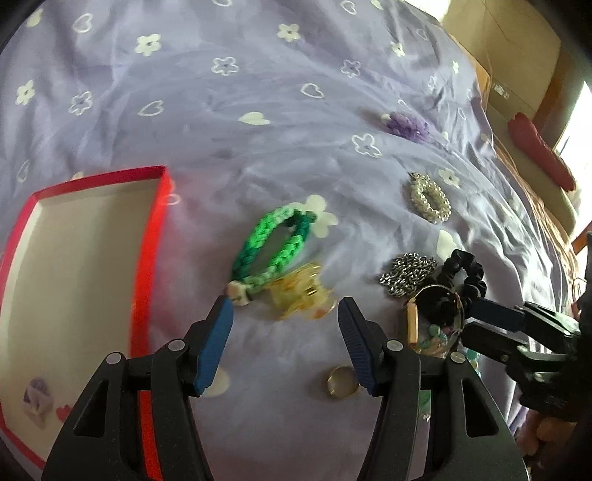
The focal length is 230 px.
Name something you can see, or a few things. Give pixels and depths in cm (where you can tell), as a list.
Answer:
- yellow hair clip [300, 296]: 13.4 cm
- gold ring [342, 383]
- purple bedspread [259, 81]: 29.1 cm
- red box [147, 259]: 13.7 cm
- green braided bracelet [273, 241]

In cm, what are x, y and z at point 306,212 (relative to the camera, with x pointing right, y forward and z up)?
(1.7, 18.2, 2.5)

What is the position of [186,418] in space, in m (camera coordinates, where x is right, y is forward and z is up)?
(-0.026, 0.043, -0.047)

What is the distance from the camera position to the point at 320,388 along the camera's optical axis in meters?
0.121

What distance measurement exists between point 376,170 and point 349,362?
19.7 centimetres

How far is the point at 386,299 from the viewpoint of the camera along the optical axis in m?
0.161

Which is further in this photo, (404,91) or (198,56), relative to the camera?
(404,91)

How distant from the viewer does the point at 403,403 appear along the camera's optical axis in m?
0.047

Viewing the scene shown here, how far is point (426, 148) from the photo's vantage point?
299mm

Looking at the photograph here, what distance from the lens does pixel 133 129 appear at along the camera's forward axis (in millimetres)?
213

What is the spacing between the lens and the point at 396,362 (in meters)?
0.065

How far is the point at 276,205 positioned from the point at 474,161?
602 millimetres

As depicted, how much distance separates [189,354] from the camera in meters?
0.071

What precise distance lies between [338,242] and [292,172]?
81 mm

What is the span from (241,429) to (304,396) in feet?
0.146

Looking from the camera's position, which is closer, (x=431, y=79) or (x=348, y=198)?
(x=348, y=198)

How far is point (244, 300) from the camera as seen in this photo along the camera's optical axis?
0.460 ft

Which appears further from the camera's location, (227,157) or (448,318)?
(227,157)
